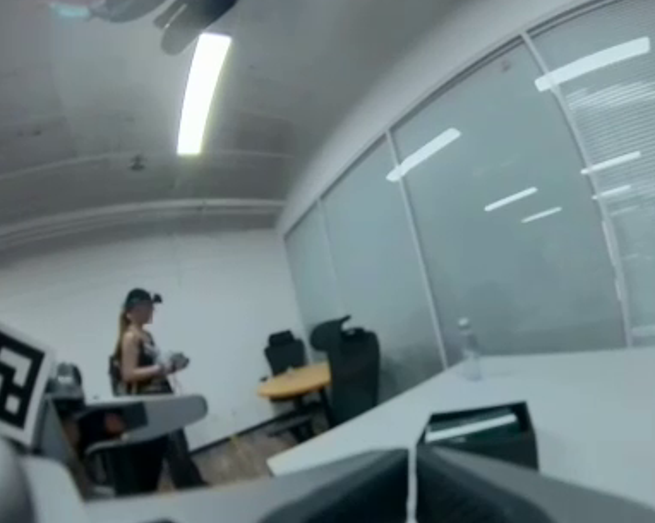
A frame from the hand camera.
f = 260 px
Pixel <194, 359> is farther from the camera than pixel <518, 276> by 1.93 meters.
Pixel <268, 127> is farther from the camera than pixel <431, 120> by 1.57 meters.
Pixel <455, 117> is farther from the camera than pixel <618, 240> by 0.73 meters.
Pixel <623, 335> lies at roughly 0.58 meters from the camera.
Taking depth into account, pixel <623, 335> and pixel <268, 127> are 3.66 meters apart.
Pixel <518, 276> and pixel <431, 120> are 1.13 meters apart.
